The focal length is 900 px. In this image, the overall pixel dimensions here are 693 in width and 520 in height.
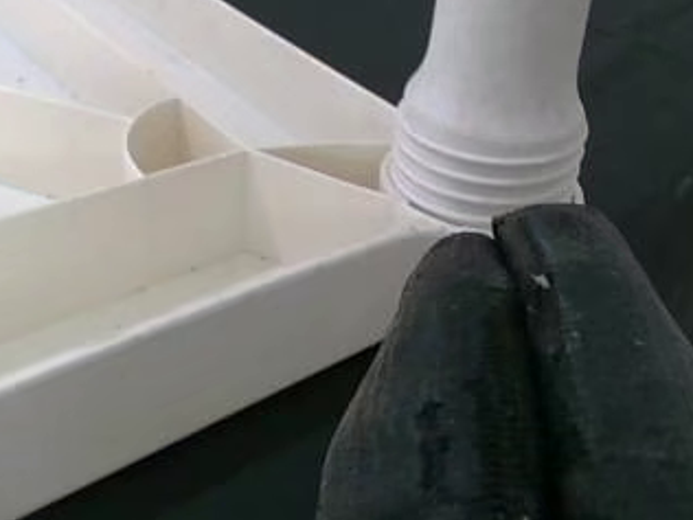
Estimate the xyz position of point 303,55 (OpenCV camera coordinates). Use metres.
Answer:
(-0.014, -0.071, 0.305)

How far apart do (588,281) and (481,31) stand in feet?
0.526

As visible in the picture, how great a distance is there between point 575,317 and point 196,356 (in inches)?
5.46

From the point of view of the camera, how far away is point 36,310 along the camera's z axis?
0.768 ft

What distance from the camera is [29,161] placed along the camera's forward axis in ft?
0.950

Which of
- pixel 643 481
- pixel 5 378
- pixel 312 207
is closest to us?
pixel 643 481

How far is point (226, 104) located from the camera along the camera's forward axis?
32.6cm

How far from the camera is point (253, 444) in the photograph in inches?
8.03

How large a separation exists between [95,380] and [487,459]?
13.7 centimetres

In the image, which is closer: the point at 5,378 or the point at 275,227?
the point at 5,378

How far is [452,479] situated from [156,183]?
19.2 cm

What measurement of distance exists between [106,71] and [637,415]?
294 mm

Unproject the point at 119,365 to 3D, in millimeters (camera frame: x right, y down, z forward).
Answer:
(-45, 21, 189)

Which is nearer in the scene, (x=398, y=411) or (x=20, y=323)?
(x=398, y=411)

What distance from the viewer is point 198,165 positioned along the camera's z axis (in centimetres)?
24.8

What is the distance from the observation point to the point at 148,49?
0.362m

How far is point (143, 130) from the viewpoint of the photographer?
0.278m

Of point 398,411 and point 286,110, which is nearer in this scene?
point 398,411

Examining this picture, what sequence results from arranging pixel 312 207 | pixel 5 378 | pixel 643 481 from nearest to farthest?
pixel 643 481, pixel 5 378, pixel 312 207

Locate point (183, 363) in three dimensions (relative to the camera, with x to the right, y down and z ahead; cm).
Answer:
(-3.4, 2.1, 19.8)

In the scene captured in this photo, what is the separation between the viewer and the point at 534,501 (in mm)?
62

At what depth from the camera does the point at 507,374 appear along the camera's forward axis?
2.72 inches

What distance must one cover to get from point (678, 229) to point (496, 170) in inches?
5.92
